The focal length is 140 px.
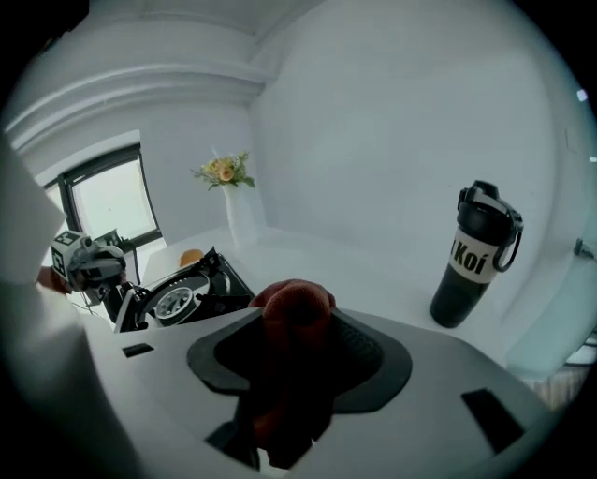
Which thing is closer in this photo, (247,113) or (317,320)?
(317,320)

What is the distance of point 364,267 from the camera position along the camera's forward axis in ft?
1.125

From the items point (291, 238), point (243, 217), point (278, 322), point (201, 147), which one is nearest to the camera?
point (278, 322)

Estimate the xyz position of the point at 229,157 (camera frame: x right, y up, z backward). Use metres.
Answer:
(-0.206, 0.248, -0.362)

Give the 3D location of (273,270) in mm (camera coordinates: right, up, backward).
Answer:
(-67, -84, -371)

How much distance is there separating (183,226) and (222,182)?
0.987 meters

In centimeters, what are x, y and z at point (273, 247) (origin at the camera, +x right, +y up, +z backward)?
(-8.9, -3.0, -49.6)

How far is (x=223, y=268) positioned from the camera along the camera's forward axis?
0.240 metres

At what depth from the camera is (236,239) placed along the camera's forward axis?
0.510 meters

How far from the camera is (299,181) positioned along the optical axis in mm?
1058

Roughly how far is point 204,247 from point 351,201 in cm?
84.2

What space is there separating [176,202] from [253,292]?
4.306 feet

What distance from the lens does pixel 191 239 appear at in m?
0.693

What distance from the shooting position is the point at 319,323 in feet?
0.283

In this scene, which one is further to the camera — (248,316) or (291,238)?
(291,238)

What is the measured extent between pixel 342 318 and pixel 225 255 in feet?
1.598

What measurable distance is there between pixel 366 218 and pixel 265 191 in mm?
1052

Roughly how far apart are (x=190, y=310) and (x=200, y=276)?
7.8 centimetres

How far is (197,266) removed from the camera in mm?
230

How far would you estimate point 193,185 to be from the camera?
1.021 m

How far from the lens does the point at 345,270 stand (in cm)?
34.2

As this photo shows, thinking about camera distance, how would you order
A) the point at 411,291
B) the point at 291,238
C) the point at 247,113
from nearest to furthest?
1. the point at 411,291
2. the point at 291,238
3. the point at 247,113

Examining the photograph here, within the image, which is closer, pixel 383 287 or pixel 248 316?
pixel 248 316
